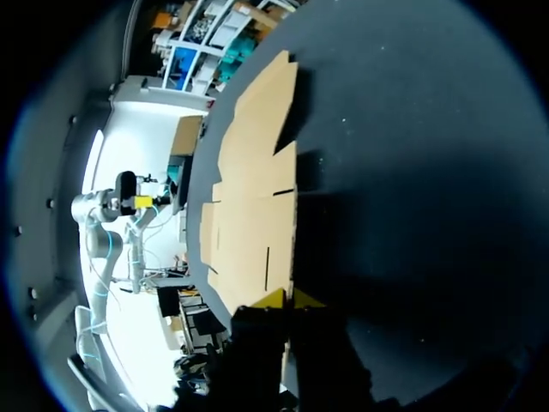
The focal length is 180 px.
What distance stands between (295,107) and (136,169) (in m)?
3.380

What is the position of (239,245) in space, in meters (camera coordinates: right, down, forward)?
(-0.059, 0.031, 0.217)

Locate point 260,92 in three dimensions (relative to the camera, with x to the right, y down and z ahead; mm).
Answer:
(-41, -192, 218)

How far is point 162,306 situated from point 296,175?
215.6 centimetres

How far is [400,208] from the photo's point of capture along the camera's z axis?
0.089m

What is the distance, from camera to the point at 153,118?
225.6cm

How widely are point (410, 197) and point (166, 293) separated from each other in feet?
7.147

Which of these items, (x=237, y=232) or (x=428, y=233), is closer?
(x=428, y=233)

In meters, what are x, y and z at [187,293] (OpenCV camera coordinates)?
(-1.426, 1.048, 2.126)

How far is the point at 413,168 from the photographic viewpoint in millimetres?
82

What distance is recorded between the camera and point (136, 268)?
3.703ft

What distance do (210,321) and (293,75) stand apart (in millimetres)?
2982

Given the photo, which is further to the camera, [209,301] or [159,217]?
[159,217]

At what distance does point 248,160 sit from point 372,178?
16.2 cm

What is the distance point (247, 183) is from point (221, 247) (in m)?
0.125

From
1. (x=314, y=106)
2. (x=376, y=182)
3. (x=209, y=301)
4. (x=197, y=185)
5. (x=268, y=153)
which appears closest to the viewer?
(x=376, y=182)

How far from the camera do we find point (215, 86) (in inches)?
95.75

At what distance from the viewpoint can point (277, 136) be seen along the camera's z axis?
0.169 metres

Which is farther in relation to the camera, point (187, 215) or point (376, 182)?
point (187, 215)

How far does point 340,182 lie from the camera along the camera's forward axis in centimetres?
12.3

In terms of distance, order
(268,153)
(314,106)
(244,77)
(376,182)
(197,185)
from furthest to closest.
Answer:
1. (197,185)
2. (244,77)
3. (268,153)
4. (314,106)
5. (376,182)

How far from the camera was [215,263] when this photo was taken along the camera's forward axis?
30.8cm

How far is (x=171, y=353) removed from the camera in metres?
2.217
